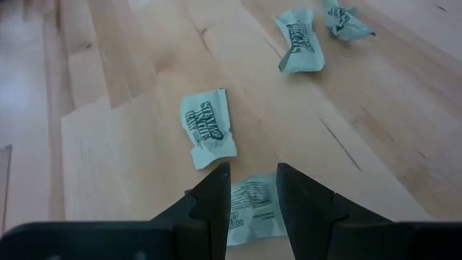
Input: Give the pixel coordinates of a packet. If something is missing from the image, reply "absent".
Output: column 252, row 209
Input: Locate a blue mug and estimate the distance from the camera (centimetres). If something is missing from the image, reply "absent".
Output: absent
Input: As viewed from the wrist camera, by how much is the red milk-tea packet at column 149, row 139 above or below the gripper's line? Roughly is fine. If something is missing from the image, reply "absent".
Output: absent
